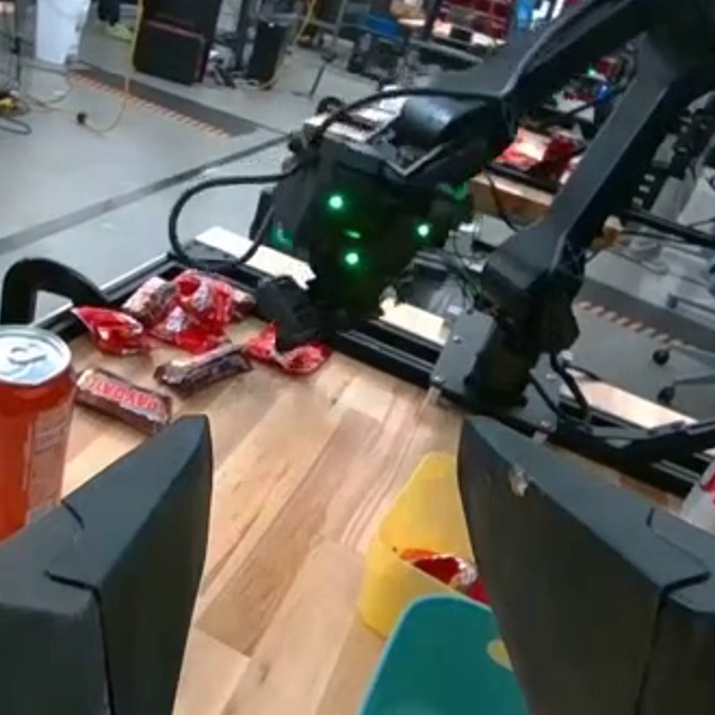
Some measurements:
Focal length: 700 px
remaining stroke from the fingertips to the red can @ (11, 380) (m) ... 0.24
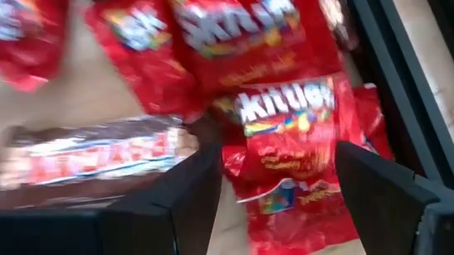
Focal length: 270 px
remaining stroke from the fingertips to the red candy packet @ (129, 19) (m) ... 0.03
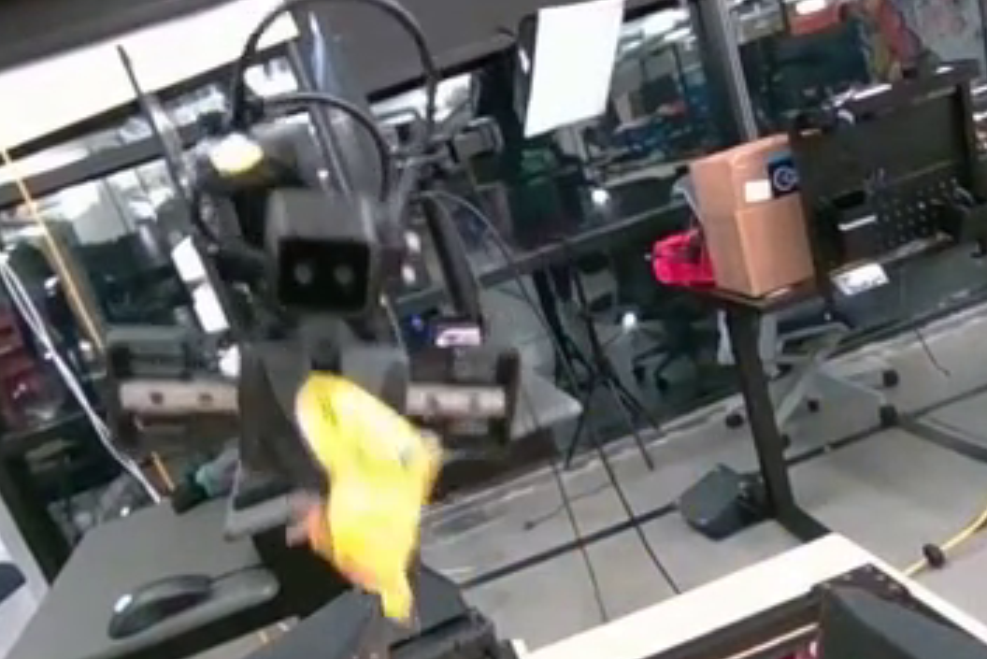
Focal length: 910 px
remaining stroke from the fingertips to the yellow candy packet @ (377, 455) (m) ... 0.21
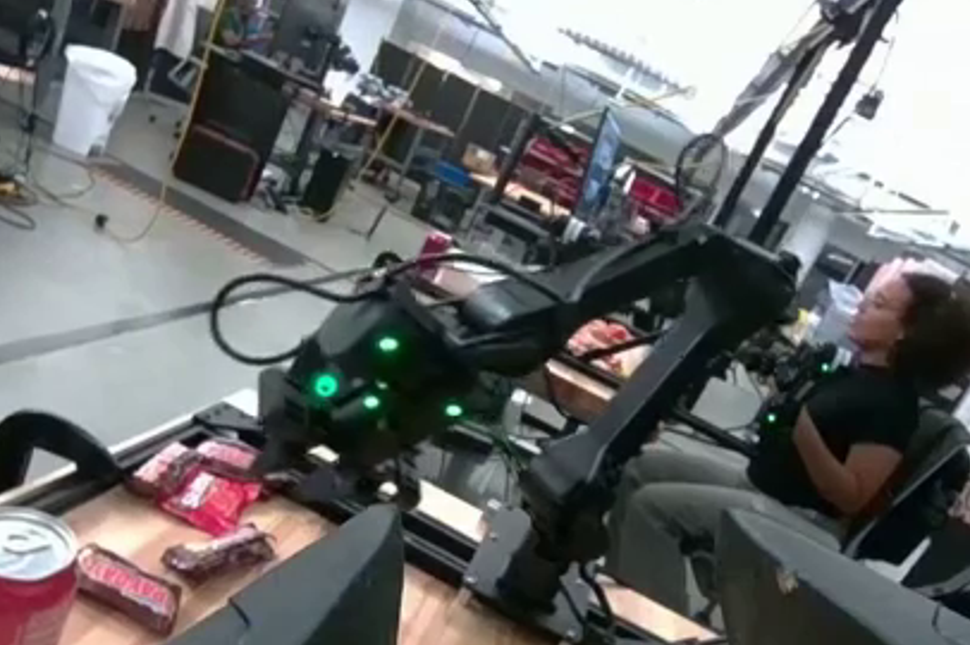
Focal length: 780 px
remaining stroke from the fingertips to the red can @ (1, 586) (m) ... 0.22
